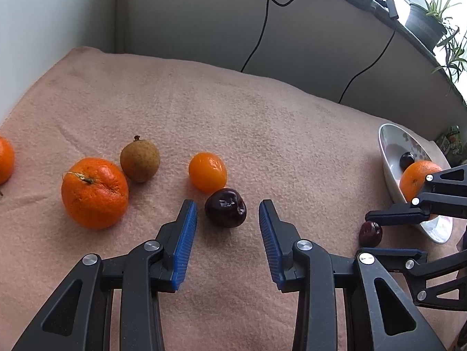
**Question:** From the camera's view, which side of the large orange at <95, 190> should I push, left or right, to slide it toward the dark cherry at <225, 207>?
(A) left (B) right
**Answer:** A

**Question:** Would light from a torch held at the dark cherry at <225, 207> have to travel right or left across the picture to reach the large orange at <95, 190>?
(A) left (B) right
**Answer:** A

